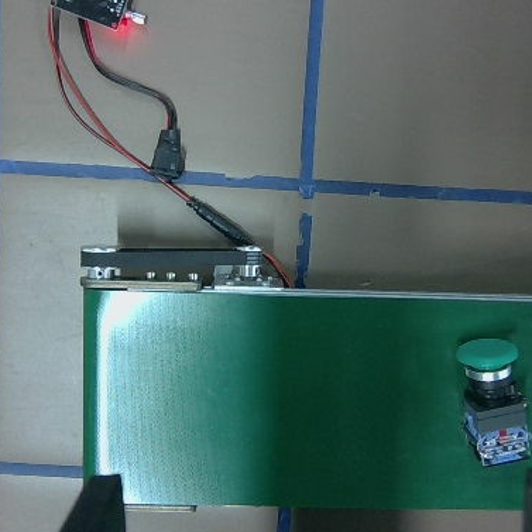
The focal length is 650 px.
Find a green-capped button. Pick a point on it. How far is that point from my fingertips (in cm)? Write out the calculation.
Where the fingertips would meet: pixel (318, 485), depth ≈ 16.0 cm
Green-capped button: pixel (484, 353), depth ≈ 43.2 cm
Forward = object depth − fingertip depth = 43.2 − 16.0 = 27.2 cm
Right of the fingertips ≈ 13.1 cm
Down from the fingertips ≈ 1.0 cm
Total distance = √(forward² + right² + down²) = √(27.2² + 13.1² + 1.0²) = 30.2 cm
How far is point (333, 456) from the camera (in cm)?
44.7
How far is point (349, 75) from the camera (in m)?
0.494
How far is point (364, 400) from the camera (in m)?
0.444
